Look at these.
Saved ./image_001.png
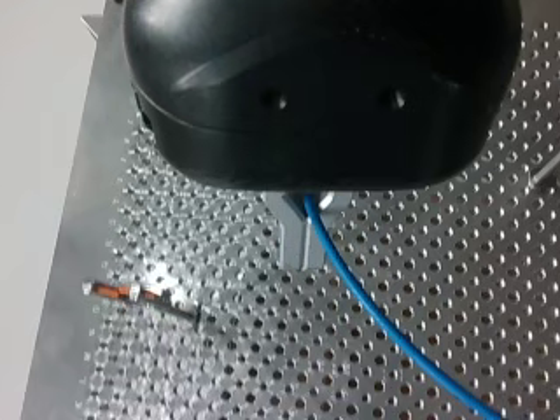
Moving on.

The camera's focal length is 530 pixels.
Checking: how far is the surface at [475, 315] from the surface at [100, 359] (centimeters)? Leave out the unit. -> 31.0
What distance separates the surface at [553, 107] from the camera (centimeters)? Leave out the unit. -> 46.8
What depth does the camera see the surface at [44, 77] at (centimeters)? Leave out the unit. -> 55.6
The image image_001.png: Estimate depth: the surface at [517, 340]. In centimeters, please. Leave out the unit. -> 41.5
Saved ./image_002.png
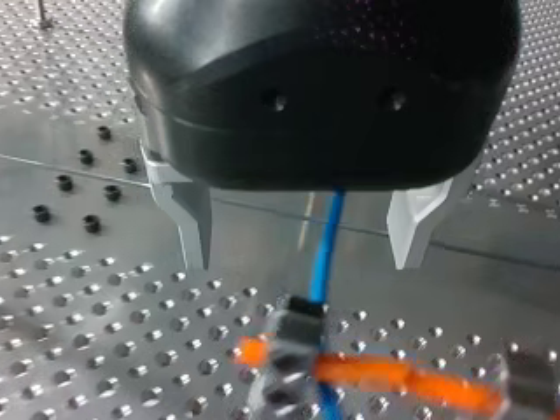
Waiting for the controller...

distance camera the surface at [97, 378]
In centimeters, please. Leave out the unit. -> 23.0
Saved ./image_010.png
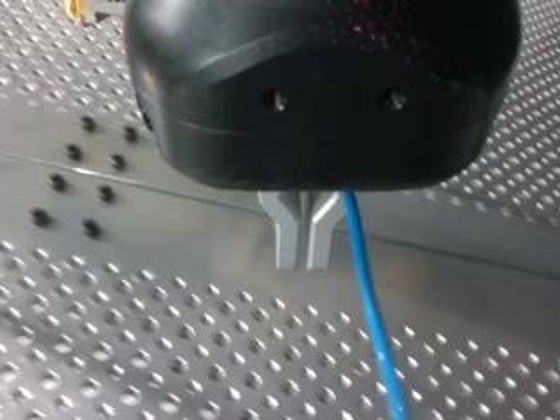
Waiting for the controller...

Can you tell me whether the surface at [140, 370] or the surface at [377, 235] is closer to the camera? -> surface at [140, 370]
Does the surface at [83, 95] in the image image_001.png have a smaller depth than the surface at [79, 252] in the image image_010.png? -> Nope
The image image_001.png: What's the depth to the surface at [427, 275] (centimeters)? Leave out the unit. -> 43.7
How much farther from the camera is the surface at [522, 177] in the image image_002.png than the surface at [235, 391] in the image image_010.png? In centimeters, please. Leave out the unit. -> 13.3
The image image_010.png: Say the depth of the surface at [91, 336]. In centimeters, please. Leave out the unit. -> 27.4
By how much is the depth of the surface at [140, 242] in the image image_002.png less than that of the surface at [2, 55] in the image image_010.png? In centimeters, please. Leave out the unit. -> 11.1
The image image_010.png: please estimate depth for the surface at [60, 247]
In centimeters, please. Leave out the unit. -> 30.7
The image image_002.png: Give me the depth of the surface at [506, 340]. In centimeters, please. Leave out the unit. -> 28.2
